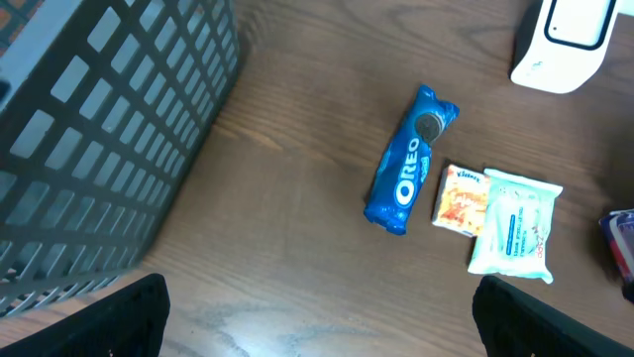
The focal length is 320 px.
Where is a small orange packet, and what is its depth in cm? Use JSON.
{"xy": [466, 184], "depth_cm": 37.0}
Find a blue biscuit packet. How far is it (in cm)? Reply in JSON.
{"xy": [403, 168], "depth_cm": 38.1}
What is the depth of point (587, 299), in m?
0.37
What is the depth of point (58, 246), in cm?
22.4
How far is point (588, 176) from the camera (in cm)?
41.1
